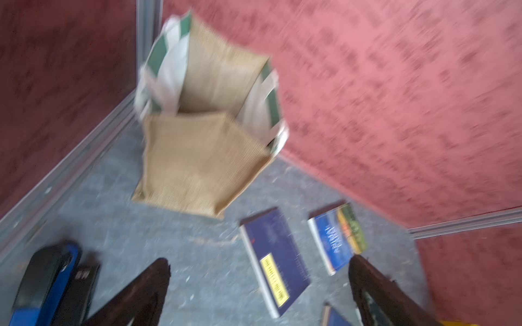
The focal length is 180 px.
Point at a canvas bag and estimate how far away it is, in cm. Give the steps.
Position in the image: (216, 150)
Edges: (134, 101), (288, 133)
Size in pixels = √((288 - 134)² + (133 - 101)²) = 157 px
Physical size ≈ 20.7 cm
Distance = focal length × physical size / size in pixels = 180 × 20.7 / 157 = 23.7 cm
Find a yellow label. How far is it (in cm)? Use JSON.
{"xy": [267, 262], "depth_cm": 41.5}
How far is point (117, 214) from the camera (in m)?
0.328
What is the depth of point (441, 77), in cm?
37.0
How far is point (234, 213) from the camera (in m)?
0.444
